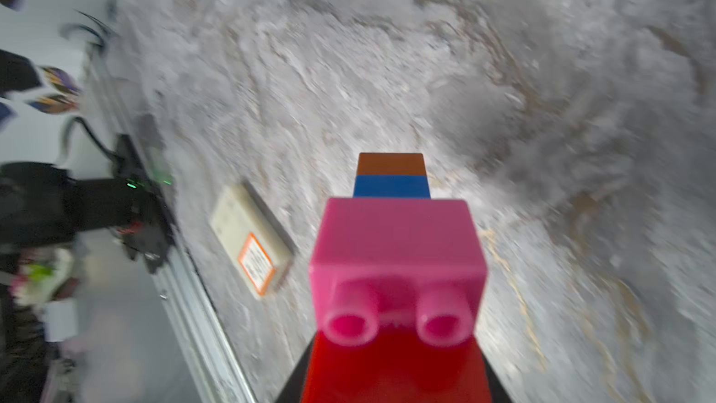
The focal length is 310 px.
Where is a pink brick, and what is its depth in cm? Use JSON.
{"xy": [398, 270], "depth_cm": 5.5}
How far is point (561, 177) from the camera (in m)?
0.16
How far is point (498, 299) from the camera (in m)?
0.18
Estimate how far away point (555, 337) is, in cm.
16.8
